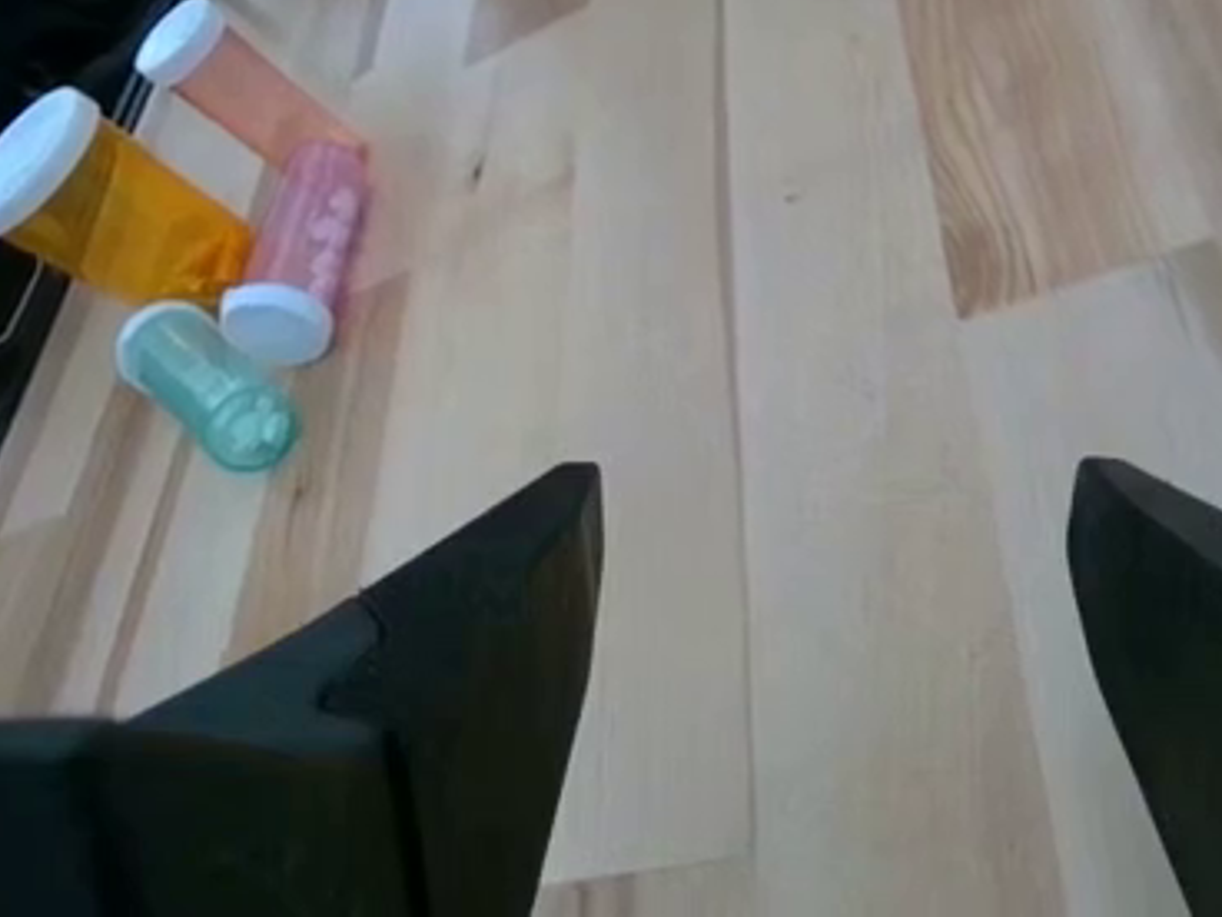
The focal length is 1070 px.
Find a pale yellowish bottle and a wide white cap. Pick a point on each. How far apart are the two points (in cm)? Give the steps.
Pale yellowish bottle: pixel (68, 191), depth ≈ 27.4 cm
Wide white cap: pixel (273, 317), depth ≈ 26.6 cm
Offset in the image plane ≈ 6.6 cm
Depth offset = 27.4 - 26.6 = 0.8 cm
Distance = sqrt(offset in the image plane^2 + depth offset^2) = sqrt(6.6^2 + 0.8^2) = 6.6 cm
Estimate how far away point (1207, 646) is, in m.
0.078
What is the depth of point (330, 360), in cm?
27.9
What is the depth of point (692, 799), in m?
0.167
